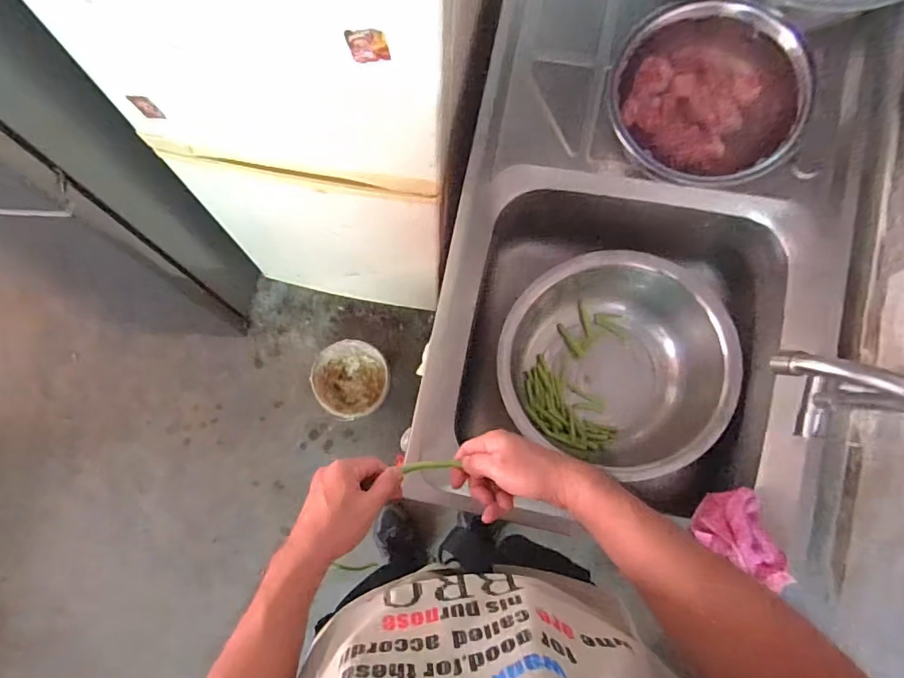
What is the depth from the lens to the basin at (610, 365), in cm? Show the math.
Edge pixels: (495, 366), (743, 366)
Real size across the line of sight ≈ 40.1 cm
Apparent size = 743 − 495 = 248 px
Focal length ≈ 500 px
Distance = focal length × real size ÷ apparent size = 500 × 40.1 ÷ 248 = 80.8 cm
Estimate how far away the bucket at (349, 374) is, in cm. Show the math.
Edge pixels: (349, 339), (349, 420)
Real size across the line of sight ≈ 23.0 cm
Apparent size = 420 − 339 = 81 px
Distance = focal length × real size ÷ apparent size = 500 × 23.0 ÷ 81 = 142.0 cm
